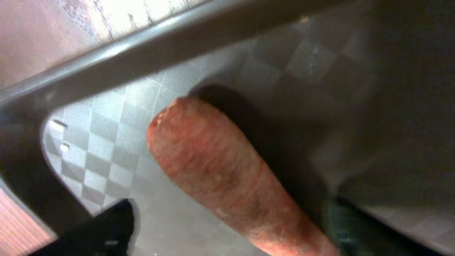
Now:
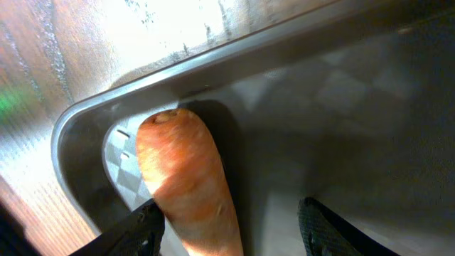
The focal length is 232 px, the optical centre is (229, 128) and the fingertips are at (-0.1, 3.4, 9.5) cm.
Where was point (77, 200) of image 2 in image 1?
[17, 196]
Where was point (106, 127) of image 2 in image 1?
[41, 117]
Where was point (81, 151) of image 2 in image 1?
[13, 143]
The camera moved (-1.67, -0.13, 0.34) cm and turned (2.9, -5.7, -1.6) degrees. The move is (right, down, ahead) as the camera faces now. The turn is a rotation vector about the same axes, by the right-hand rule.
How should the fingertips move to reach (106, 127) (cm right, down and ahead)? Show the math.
Match in image 1: (41, 117)
Lens distortion: small
Corrected for the turn = (41, 117) rotated by (-2.9, 5.7, 1.6) degrees = (77, 125)
Disparity in x = 77 - 106 = -29 px
Pixels from centre = 77 - 229 = -152 px
Depth = (focal length * move right - pixels from centre * move ahead) / disparity = (232 * (-1.67) - (-152) * 0.34) / (-29) = (-387.44 - (-51.68)) / (-29) = -335.76 / (-29) = 11.6 cm
Right of the camera = (x - centre x) * depth / focal length = (106 - 229) * 11.6 / 232 = -6.1 cm
Down from the camera = (y - centre y) * depth / focal length = (127 - 128) * 11.6 / 232 = 0.0 cm
Offset = (right, down, depth) - fingertips = (-6.1, 0.0, 11.6) - (-0.1, 3.4, 9.5) = (-6.0, -3.4, 2.1) cm
If I closed now, would that point be between the fingertips? no
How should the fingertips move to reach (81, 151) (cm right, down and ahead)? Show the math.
Match in image 1: (13, 143)
Lens distortion: small
Corrected for the turn = (13, 143) rotated by (-2.9, 5.7, 1.6) degrees = (51, 148)
Disparity in x = 51 - 81 = -30 px
Pixels from centre = 51 - 229 = -178 px
Depth = (focal length * move right - pixels from centre * move ahead) / disparity = (232 * (-1.67) - (-178) * 0.34) / (-30) = (-387.44 - (-60.52)) / (-30) = -326.92 / (-30) = 10.9 cm
Right of the camera = (x - centre x) * depth / focal length = (81 - 229) * 10.9 / 232 = -7.0 cm
Down from the camera = (y - centre y) * depth / focal length = (151 - 128) * 10.9 / 232 = 1.1 cm
Offset = (right, down, depth) - fingertips = (-7.0, 1.1, 10.9) - (-0.1, 3.4, 9.5) = (-6.9, -2.3, 1.4) cm
If I closed now, would that point be between the fingertips? no
